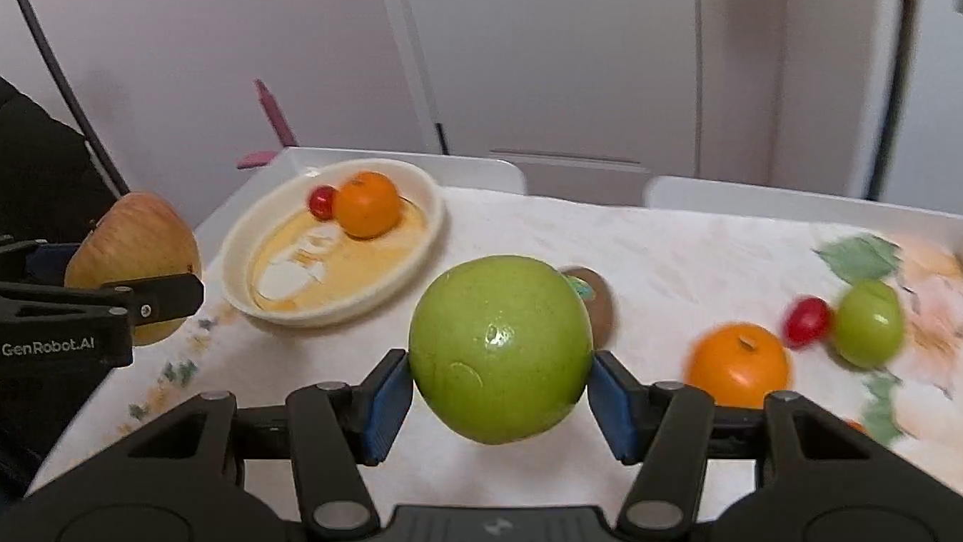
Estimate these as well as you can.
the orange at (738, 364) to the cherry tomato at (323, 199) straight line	37.0 cm
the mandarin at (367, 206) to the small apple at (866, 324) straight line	37.1 cm
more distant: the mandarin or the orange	The mandarin
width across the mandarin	5.8 cm
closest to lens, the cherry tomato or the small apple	The small apple
